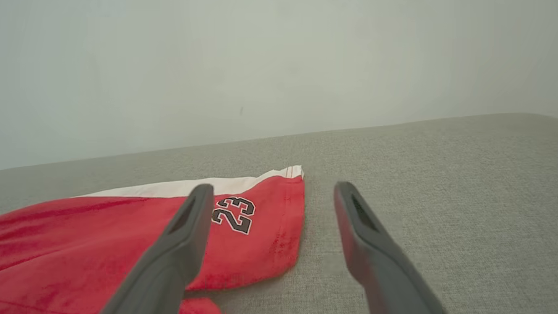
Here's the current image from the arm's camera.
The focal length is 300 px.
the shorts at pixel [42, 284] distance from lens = 7.5 in.
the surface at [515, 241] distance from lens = 8.3 in.
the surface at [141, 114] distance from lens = 24.9 in.
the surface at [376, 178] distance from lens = 12.0 in.
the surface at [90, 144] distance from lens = 26.6 in.
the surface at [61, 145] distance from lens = 26.9 in.
